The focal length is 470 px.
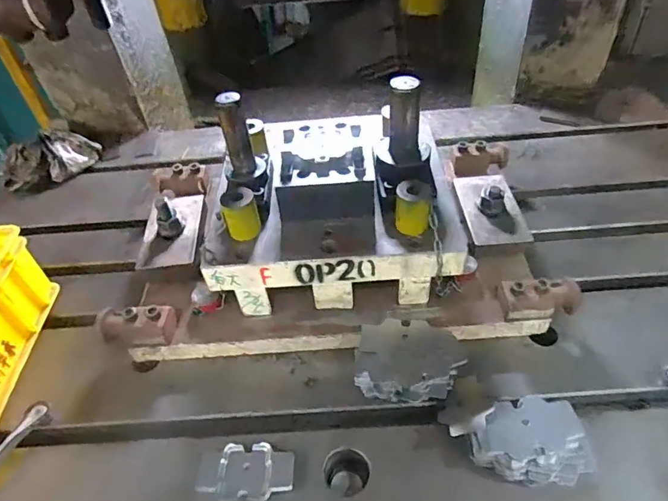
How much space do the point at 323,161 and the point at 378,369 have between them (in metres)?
0.27

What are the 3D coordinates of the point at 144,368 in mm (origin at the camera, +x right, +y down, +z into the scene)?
(-252, 157, 625)

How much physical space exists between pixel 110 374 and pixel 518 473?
515 millimetres

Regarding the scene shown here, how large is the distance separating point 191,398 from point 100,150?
670 millimetres

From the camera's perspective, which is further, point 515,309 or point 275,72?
point 275,72

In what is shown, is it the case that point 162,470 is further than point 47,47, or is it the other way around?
point 47,47

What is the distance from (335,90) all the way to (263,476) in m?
1.71

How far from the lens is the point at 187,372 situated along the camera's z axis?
620 mm

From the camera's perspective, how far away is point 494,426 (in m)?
0.49

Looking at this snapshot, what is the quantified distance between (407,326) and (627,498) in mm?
290

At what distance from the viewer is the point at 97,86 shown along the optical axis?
1.03 m

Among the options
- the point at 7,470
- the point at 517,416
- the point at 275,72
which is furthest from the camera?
the point at 275,72

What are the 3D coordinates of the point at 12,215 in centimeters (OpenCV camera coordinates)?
(-63.6, -6.9, 94.3)

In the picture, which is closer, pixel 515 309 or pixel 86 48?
pixel 515 309

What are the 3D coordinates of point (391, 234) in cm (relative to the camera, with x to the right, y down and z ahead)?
(7.4, -2.0, 60.0)

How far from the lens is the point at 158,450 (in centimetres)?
52.9

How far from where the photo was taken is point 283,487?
50.1 cm

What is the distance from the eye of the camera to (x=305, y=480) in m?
0.52

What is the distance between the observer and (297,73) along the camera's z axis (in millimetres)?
2154

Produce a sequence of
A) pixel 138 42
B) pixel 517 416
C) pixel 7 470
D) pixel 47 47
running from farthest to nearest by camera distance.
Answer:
pixel 138 42
pixel 47 47
pixel 7 470
pixel 517 416

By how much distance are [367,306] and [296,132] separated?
0.849ft

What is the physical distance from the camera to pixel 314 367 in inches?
24.15

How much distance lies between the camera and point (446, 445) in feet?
1.71
